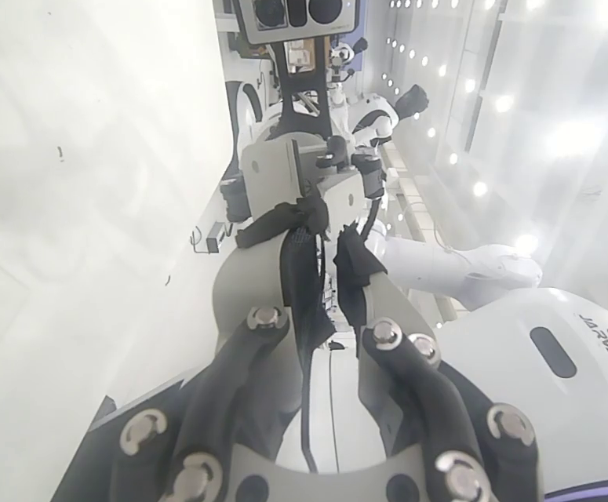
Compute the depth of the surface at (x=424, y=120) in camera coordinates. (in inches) 248.6 inches
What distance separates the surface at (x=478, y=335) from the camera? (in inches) 17.3 inches
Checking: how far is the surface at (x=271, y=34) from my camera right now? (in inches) 7.5 inches
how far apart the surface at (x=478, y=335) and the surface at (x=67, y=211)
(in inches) 18.3 inches
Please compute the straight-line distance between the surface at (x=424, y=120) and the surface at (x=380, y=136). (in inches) 182.1 inches
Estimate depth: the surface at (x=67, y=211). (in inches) 12.0 inches
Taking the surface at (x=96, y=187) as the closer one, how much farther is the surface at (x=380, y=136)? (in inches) 80.0 inches
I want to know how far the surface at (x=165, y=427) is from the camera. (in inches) 3.0 inches
